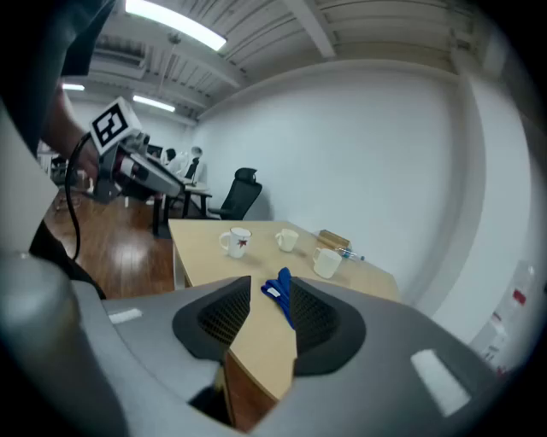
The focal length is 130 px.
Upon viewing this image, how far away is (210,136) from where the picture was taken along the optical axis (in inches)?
100.85

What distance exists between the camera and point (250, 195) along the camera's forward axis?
123.7 centimetres

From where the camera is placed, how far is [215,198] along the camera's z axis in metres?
2.151

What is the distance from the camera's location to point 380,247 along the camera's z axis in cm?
72.8

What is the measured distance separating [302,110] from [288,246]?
4.567ft

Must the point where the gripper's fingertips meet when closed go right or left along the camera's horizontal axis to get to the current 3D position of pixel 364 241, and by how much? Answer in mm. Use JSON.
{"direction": "right", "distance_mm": 676}

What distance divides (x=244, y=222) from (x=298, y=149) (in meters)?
0.887

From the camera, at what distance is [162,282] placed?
32.73 inches

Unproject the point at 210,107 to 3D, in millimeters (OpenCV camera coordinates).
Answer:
(-1695, -2966, 2742)

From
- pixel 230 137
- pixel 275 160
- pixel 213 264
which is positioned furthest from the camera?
pixel 230 137

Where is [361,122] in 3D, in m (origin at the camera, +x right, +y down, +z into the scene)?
(0.730, -0.755, 0.798)

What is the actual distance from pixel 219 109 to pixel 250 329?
12.272 ft

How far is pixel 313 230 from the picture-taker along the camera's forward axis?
3.529 feet

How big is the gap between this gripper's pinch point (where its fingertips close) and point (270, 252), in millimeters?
456

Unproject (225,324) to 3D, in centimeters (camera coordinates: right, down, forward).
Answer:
(-3.3, 7.8, 7.1)

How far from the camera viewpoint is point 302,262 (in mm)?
542

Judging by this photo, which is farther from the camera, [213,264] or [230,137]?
[230,137]

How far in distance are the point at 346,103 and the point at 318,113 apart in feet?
0.936

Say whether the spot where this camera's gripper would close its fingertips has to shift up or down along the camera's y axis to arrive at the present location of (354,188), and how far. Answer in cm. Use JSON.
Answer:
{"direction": "up", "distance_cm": 25.1}

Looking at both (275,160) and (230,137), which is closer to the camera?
(275,160)

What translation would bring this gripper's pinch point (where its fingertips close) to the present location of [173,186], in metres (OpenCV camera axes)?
(-0.164, -0.101, 0.081)

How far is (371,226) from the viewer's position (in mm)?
783

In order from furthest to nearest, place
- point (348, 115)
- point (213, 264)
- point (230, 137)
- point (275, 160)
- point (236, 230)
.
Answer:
point (230, 137)
point (275, 160)
point (348, 115)
point (236, 230)
point (213, 264)

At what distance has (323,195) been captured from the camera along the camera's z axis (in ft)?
3.369

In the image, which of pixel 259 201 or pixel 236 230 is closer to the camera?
pixel 236 230

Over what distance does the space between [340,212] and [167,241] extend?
76.50 inches

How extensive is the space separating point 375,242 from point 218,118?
350.7cm
